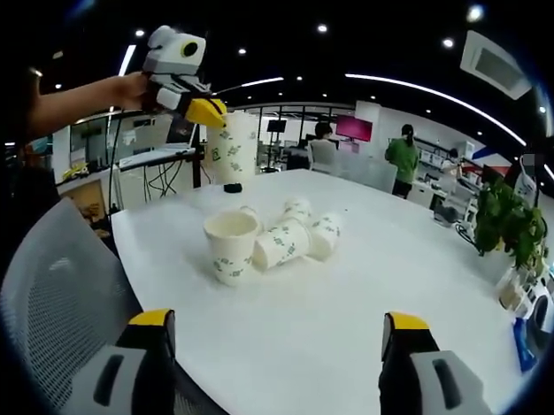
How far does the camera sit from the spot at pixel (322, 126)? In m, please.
About 2.123 m.
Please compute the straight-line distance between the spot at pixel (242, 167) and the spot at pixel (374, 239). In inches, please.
Best guess: 15.4 in.
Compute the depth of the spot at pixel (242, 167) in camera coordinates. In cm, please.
Roughly 21.4 cm from the viewpoint.
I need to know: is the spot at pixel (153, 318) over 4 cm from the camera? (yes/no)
yes
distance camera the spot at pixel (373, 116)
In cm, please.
Maybe 388.2 cm.
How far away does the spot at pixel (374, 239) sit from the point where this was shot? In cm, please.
43.5 cm, roughly.
